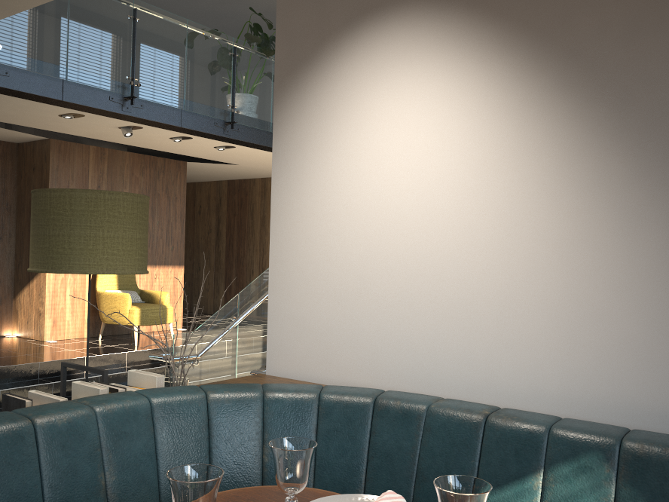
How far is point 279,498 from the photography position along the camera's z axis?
5.12 ft

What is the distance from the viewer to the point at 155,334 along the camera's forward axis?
9.95 m

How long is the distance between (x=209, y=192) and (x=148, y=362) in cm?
576

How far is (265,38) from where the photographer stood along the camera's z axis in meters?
8.70

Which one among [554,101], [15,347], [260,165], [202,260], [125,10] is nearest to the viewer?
[554,101]

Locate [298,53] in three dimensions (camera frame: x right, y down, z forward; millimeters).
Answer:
(-131, -721, 2439)

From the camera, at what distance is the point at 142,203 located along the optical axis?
2497 mm

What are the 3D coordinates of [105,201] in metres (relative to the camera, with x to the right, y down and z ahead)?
(-0.81, -0.17, 2.36)

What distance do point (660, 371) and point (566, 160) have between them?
0.61 m

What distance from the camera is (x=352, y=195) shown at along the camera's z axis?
228cm

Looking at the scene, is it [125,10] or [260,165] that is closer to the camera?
[125,10]

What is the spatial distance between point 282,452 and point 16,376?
260 inches

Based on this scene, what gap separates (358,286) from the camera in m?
2.26

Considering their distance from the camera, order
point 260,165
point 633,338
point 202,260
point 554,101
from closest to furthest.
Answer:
point 633,338, point 554,101, point 260,165, point 202,260

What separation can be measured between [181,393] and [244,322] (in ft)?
14.2

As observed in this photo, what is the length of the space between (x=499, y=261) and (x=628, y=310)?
0.38 m

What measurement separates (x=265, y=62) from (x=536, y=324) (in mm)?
7519

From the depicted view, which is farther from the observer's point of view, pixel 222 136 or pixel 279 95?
pixel 222 136

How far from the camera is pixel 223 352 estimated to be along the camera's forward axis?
238 inches

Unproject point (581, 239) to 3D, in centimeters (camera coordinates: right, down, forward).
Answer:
(67, -3, 183)

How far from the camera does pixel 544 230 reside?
1894 mm

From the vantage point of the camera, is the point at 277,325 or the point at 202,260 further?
the point at 202,260

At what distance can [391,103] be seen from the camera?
2202 mm
